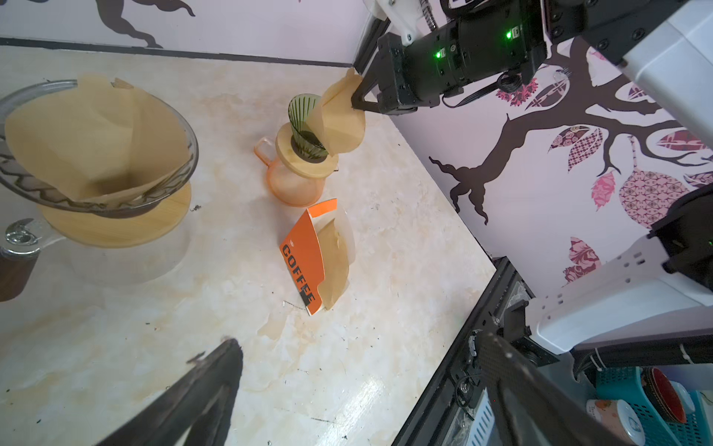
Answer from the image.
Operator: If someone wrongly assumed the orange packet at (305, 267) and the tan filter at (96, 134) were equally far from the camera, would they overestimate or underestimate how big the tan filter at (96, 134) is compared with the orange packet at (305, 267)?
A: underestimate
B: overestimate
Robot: B: overestimate
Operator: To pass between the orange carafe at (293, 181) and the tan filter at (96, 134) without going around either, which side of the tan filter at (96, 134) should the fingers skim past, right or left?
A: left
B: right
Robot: B: right
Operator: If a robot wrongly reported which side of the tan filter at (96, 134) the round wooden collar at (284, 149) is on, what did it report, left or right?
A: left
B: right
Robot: A: left
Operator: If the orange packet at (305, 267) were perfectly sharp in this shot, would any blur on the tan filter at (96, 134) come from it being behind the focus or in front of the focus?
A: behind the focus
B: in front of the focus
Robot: B: in front of the focus
